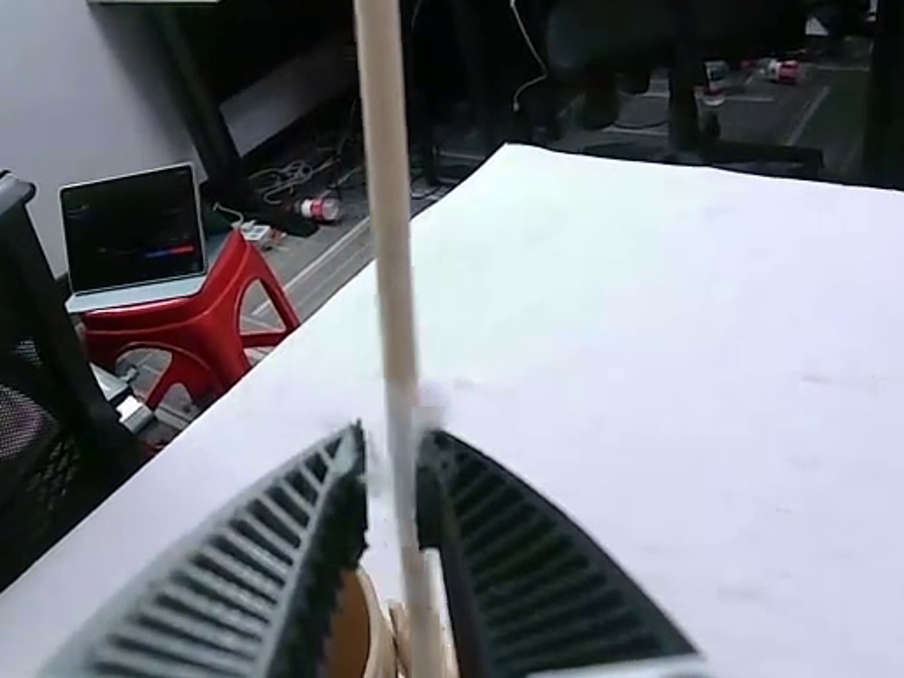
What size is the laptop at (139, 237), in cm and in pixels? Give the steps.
Real size ≈ 24.4 cm
Opposite edges: (66, 249), (201, 227)
Size in pixels = sqrt((201 - 66)^2 + (249 - 227)^2) = 137 px
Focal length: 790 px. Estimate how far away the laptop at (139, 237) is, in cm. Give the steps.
Depth = focal length * real size / size in pixels = 790 * 24.4 / 137 = 140.7 cm
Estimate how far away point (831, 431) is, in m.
0.421
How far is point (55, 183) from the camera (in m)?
2.086
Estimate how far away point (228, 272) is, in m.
1.369
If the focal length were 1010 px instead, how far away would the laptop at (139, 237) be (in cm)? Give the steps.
Depth = focal length * real size / size in pixels = 1010 * 24.4 / 137 = 179.9 cm
